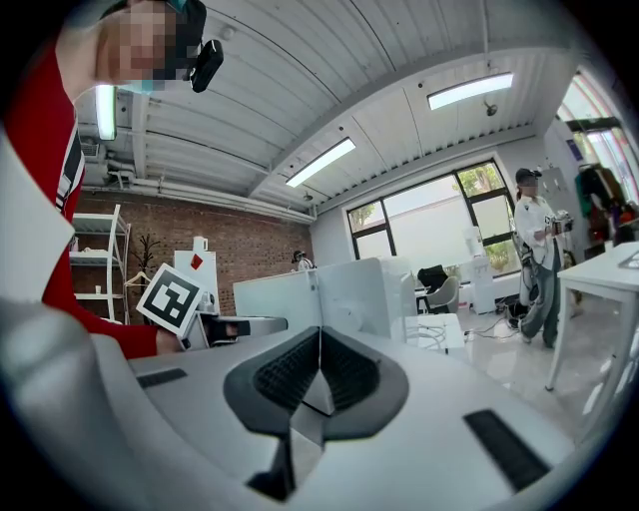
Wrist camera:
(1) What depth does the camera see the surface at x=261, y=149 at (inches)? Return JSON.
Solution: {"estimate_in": 73.0}
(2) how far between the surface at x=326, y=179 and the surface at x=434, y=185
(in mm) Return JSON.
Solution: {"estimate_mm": 2205}
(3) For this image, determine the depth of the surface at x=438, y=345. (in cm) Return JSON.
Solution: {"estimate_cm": 30.9}
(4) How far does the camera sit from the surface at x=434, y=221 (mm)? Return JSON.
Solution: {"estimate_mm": 2491}
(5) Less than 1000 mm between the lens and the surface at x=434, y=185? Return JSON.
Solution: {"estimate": false}
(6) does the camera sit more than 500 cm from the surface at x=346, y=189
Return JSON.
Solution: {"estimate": false}
